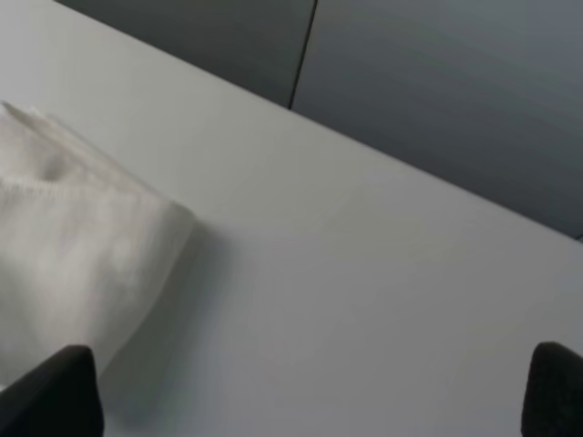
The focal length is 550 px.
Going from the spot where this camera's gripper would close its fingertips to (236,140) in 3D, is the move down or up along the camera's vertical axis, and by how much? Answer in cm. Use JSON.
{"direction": "up", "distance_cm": 9.9}

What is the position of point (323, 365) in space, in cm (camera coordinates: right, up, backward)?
(2.3, -11.0, -42.2)

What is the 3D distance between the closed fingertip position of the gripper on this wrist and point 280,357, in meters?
0.31

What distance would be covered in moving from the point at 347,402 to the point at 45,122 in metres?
0.33

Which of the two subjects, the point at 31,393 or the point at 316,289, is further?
the point at 316,289

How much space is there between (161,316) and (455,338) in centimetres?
23.1

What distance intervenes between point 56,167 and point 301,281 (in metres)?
0.21

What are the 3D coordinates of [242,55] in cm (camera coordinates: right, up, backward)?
(-5.2, 16.9, -57.2)

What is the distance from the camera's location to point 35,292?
40.1 cm

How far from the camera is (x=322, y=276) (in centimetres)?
44.7

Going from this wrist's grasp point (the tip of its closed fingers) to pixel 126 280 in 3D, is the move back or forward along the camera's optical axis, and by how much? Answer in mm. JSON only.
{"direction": "forward", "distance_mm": 275}

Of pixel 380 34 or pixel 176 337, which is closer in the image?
pixel 176 337

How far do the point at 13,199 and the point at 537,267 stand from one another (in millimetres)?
430

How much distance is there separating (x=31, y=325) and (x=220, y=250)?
14.4 centimetres

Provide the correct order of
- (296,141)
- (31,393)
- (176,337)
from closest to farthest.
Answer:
(31,393)
(176,337)
(296,141)

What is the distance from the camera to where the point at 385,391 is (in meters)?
0.42

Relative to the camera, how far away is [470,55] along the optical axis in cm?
47.7

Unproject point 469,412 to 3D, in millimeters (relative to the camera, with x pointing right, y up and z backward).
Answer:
(134, -147, -428)

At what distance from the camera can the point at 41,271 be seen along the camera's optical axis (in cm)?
40.7

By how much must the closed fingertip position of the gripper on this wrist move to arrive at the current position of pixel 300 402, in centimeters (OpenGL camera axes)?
(0.2, -10.5, -29.0)

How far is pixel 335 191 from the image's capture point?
476mm

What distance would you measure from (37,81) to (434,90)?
1.143ft

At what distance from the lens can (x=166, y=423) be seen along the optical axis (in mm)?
392

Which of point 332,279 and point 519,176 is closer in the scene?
point 332,279

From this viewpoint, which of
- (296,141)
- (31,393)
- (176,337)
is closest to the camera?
(31,393)

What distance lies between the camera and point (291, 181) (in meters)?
0.47

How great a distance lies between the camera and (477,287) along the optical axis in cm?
46.5
